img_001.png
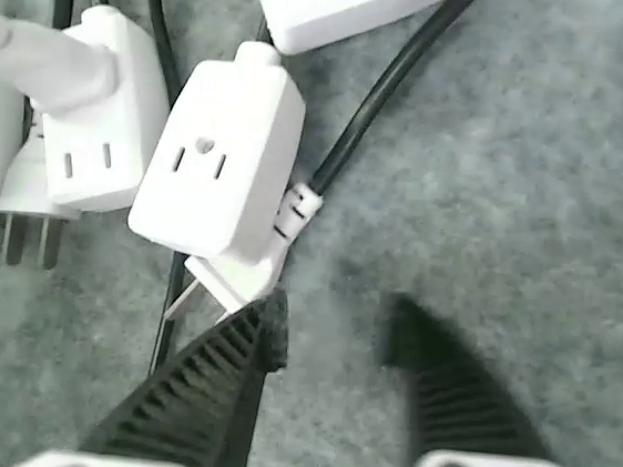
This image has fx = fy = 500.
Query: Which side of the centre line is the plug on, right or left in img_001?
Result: left
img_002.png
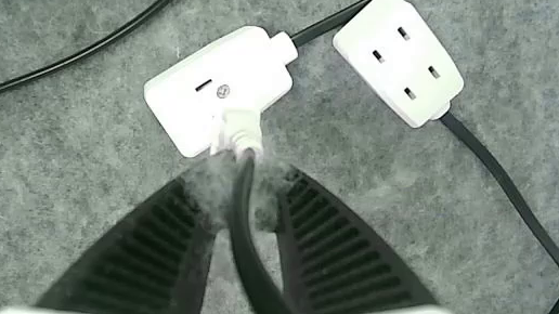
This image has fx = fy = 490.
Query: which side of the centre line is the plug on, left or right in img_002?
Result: right
